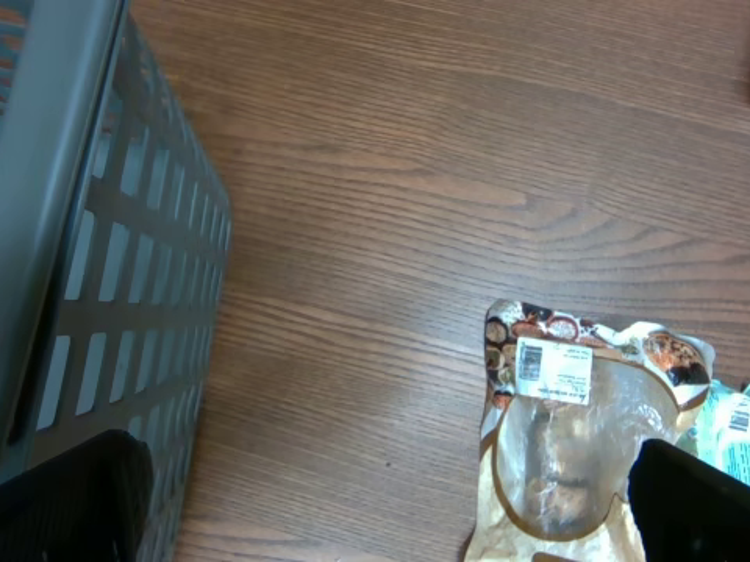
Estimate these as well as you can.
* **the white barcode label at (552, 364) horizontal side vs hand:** right
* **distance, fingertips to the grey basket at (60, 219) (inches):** 3.3
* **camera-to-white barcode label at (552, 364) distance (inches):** 13.4
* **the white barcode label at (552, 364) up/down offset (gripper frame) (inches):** 5.0 down
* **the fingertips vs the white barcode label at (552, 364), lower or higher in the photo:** lower
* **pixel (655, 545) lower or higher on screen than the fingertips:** lower
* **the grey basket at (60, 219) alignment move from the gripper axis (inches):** 2.7 left, then 1.5 up
